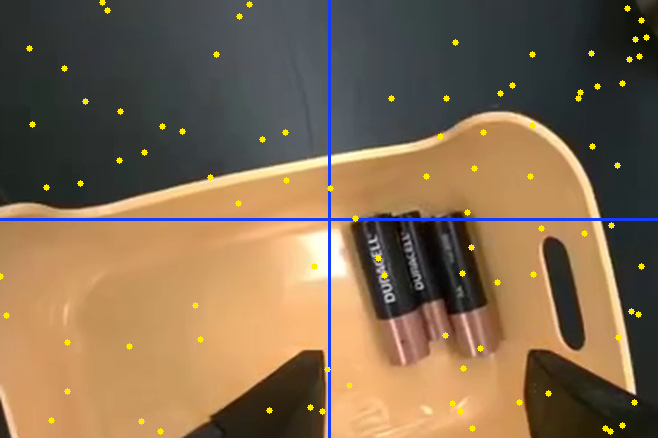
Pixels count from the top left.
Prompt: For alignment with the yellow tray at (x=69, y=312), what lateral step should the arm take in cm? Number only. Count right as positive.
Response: -10

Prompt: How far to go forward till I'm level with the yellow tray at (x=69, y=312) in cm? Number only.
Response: 5

